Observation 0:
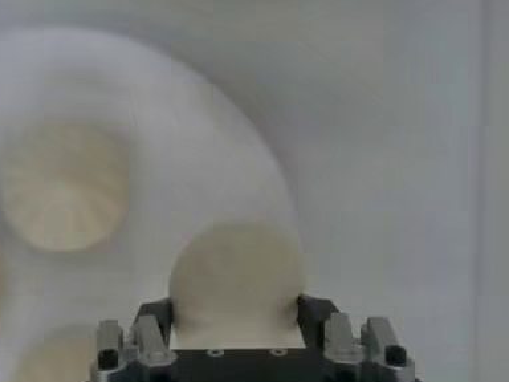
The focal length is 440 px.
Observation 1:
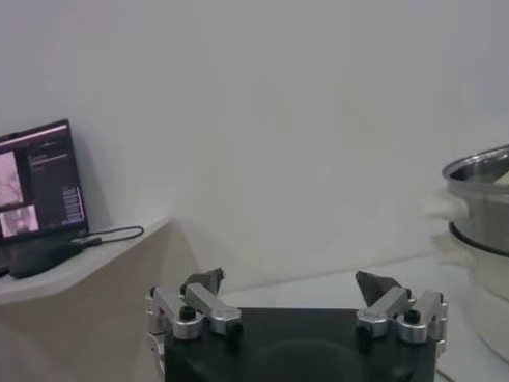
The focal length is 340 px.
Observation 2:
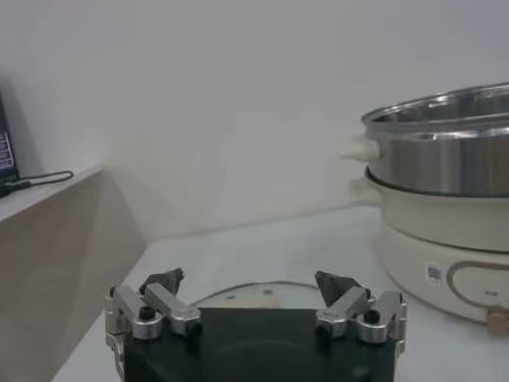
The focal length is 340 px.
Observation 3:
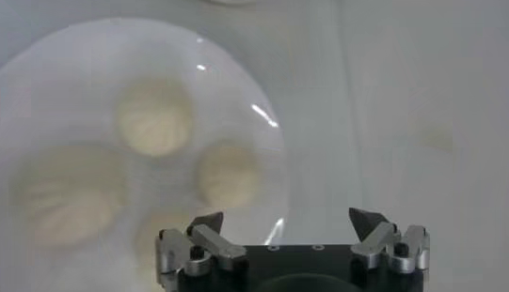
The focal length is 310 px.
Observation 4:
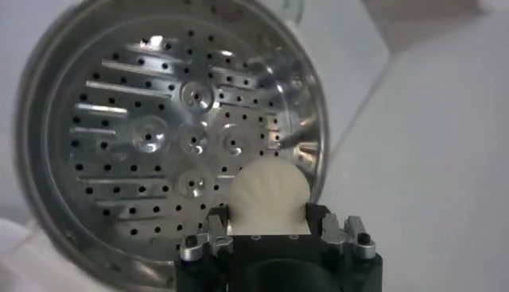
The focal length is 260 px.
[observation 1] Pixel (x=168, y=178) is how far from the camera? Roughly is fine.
30 inches
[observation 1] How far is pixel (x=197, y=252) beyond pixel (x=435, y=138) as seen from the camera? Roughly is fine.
6 inches
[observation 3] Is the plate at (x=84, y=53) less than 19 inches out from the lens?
yes
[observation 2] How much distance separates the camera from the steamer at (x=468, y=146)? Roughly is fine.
13 inches
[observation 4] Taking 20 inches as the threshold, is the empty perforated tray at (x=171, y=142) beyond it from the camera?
no
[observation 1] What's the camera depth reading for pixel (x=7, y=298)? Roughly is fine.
19 inches
